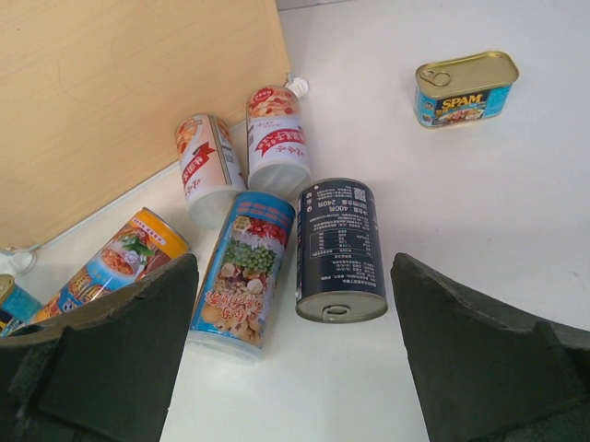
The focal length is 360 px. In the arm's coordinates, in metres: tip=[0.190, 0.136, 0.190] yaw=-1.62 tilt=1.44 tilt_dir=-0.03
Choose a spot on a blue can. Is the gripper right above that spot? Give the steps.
Blue can: pixel (234, 301)
Going straight down, the gripper lands at: (327, 353)
Error right in the picture ≈ -0.068 m
Error up in the picture ≈ 0.030 m
Picture right, in the arm's axes = (cos(yaw), sin(yaw)) = (cos(-1.62), sin(-1.62)) = (-0.049, -0.999)
Picture up, in the arm's axes = (-sin(yaw), cos(yaw)) = (0.999, -0.049)
Move = error right × picture right + error up × picture up = -0.068 × (-0.049, -0.999) + 0.030 × (0.999, -0.049) = (0.033, 0.066) m
New position = tip + move = (0.190, 0.136) + (0.033, 0.066) = (0.223, 0.202) m
Distance to move = √(0.033² + 0.066²) = 0.074 m
Lined up (within 0.02 m)? 0.074 ≥ 0.02, so no
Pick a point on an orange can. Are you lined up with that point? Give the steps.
Orange can: pixel (146, 243)
Going straight down, the gripper lands at: (327, 353)
Error right in the picture ≈ -0.159 m
Error up in the picture ≈ 0.092 m
Picture right, in the arm's axes = (cos(yaw), sin(yaw)) = (cos(-1.62), sin(-1.62)) = (-0.049, -0.999)
Picture up, in the arm's axes = (-sin(yaw), cos(yaw)) = (0.999, -0.049)
Move = error right × picture right + error up × picture up = -0.159 × (-0.049, -0.999) + 0.092 × (0.999, -0.049) = (0.100, 0.154) m
New position = tip + move = (0.190, 0.136) + (0.100, 0.154) = (0.290, 0.290) m
Distance to move = √(0.100² + 0.154²) = 0.184 m
Lined up (within 0.02 m)? 0.184 ≥ 0.02, so no
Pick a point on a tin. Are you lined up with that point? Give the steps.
Tin: pixel (464, 89)
Going straight down, the gripper lands at: (327, 353)
Error right in the picture ≈ 0.160 m
Error up in the picture ≈ 0.250 m
Picture right, in the arm's axes = (cos(yaw), sin(yaw)) = (cos(-1.62), sin(-1.62)) = (-0.049, -0.999)
Picture up, in the arm's axes = (-sin(yaw), cos(yaw)) = (0.999, -0.049)
Move = error right × picture right + error up × picture up = 0.160 × (-0.049, -0.999) + 0.250 × (0.999, -0.049) = (0.242, -0.172) m
New position = tip + move = (0.190, 0.136) + (0.242, -0.172) = (0.432, -0.036) m
Distance to move = √(0.242² + (-0.172)²) = 0.297 m
Lined up (within 0.02 m)? 0.297 ≥ 0.02, so no
